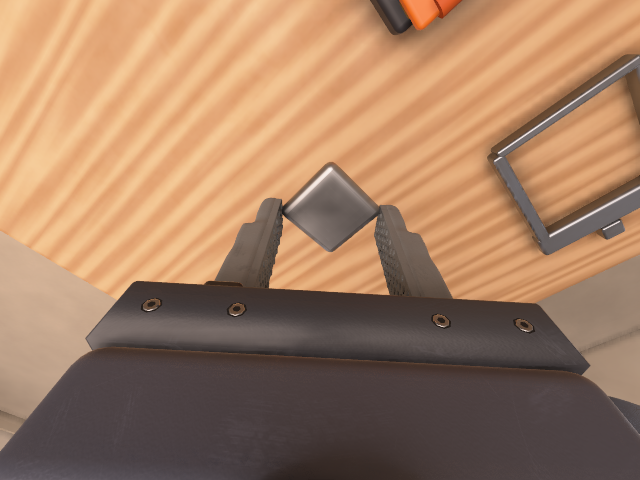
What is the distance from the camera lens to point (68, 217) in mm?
338

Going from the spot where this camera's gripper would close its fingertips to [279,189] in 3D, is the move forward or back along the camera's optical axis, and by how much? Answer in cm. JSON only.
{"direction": "forward", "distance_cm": 15.1}

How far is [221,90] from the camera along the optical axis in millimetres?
264

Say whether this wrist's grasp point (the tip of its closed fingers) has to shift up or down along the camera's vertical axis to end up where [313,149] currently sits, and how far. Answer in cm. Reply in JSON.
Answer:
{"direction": "up", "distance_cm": 7.8}

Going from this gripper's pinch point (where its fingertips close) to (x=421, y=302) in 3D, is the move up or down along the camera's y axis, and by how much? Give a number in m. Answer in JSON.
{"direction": "down", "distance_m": 0.029}

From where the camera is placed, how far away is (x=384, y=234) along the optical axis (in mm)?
142

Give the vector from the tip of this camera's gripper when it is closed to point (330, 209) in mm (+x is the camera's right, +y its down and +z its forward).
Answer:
(0, -3, -11)

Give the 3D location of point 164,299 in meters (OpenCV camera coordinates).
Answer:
(-0.039, 0.015, 0.072)

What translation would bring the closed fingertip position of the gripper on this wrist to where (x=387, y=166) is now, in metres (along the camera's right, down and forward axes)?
(0.064, -0.063, 0.135)

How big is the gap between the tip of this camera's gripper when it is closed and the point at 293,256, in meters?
0.204

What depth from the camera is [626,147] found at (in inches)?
11.15

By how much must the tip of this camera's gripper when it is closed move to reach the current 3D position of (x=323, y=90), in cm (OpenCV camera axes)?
(-0.2, -12.3, 9.9)

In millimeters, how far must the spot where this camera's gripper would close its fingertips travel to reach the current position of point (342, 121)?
151

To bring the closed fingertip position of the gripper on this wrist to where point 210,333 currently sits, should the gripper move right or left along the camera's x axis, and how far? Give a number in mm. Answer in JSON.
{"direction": "left", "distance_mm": 30}

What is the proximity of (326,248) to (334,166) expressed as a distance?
4.8cm

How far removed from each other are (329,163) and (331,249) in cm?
4.9

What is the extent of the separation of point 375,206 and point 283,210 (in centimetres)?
4.9

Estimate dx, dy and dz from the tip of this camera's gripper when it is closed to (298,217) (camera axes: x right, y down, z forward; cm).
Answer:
(-1.7, 0.1, -0.8)

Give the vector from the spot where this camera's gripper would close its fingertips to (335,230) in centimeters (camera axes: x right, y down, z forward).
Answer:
(0.3, 0.8, -0.5)

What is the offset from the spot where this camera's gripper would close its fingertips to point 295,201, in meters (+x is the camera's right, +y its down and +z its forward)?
(-0.018, -0.007, -0.013)
